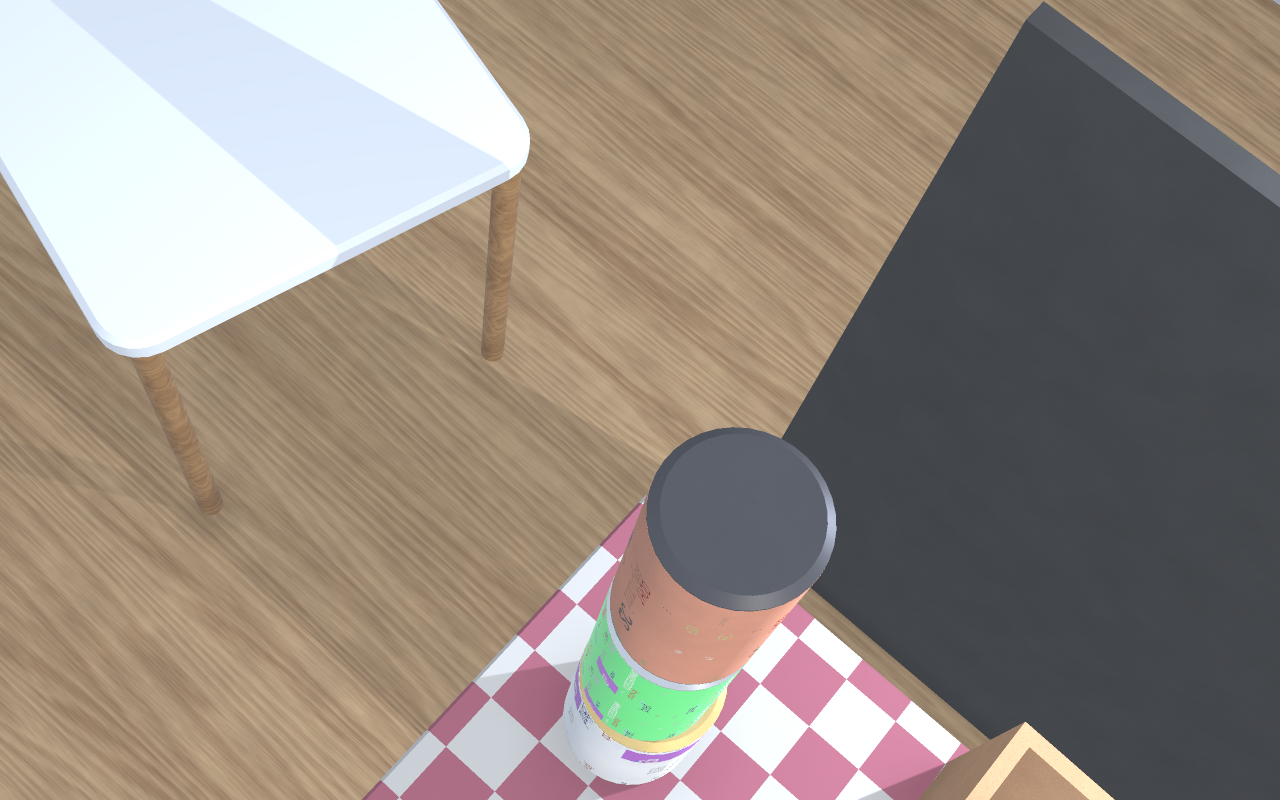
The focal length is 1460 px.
* **the can at (720, 553) to the spot at (287, 117) straight line:** 99 cm
* **the can at (720, 553) distance to camera:** 49 cm
* **the spot at (287, 117) depth from viewpoint:** 136 cm
* **the spot at (381, 88) z-depth:** 138 cm
* **the spot at (381, 88) to the spot at (761, 449) straight line:** 98 cm
